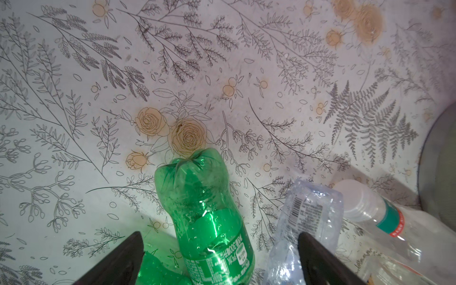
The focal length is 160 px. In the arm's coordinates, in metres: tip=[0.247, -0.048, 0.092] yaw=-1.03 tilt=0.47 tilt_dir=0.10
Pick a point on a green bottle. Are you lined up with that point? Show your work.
Green bottle: pixel (192, 181)
Where the gripper would land: (214, 214)
Error right in the picture ≈ -0.016 m
Error up in the picture ≈ 0.024 m
Picture right, in the arm's axes = (cos(yaw), sin(yaw)) = (cos(-1.03), sin(-1.03)) = (0.515, -0.857)
Picture up, in the arm's axes = (-sin(yaw), cos(yaw)) = (0.857, 0.515)
Move = error right · picture right + error up · picture up = -0.016 · (0.515, -0.857) + 0.024 · (0.857, 0.515) = (0.012, 0.026) m
Goal = tip + move = (0.247, -0.048) + (0.012, 0.026) = (0.259, -0.022) m
Length of the move = √(0.012² + 0.026²) = 0.029 m
Lined up (within 0.02 m)? 0.029 ≥ 0.02, so no
